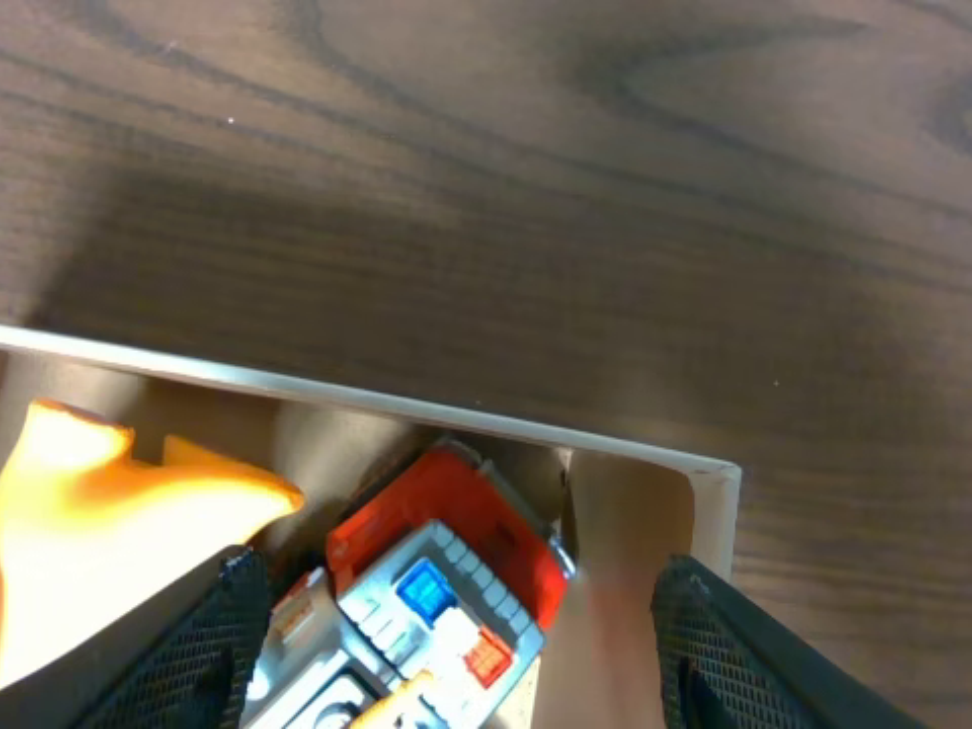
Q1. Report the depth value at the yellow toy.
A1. I'd say 14.9 centimeters.

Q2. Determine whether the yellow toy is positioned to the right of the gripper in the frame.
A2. No.

